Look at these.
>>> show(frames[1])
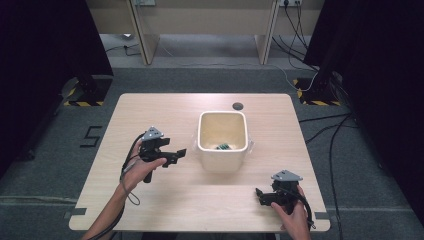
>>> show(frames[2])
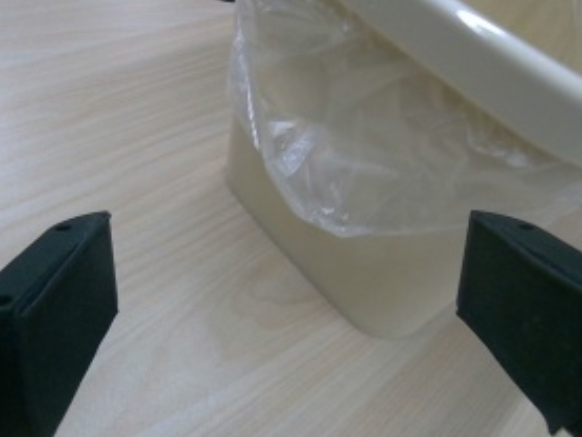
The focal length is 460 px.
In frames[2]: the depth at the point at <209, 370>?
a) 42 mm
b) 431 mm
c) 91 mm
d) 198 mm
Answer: d) 198 mm
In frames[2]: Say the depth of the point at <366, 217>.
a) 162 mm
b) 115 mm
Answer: a) 162 mm
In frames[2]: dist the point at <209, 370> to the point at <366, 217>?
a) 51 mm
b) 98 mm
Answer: b) 98 mm
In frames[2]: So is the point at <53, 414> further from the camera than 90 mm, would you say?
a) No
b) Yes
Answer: a) No
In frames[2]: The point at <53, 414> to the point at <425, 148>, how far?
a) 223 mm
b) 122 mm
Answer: b) 122 mm
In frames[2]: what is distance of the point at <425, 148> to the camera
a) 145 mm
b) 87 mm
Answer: a) 145 mm
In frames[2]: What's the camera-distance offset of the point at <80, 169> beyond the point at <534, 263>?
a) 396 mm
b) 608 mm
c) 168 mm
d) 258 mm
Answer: c) 168 mm
